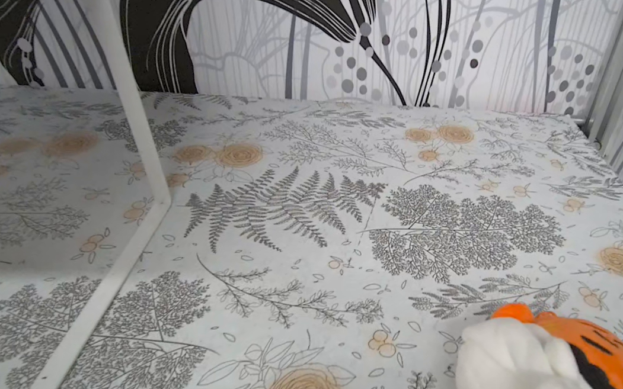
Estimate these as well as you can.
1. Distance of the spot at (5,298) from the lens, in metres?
0.278 metres
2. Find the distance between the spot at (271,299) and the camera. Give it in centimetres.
25.6 centimetres
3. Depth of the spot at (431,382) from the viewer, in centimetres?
20.0 centimetres
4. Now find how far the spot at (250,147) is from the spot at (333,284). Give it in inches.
7.2 inches
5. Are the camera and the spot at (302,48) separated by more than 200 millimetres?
yes
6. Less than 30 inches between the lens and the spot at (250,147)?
yes
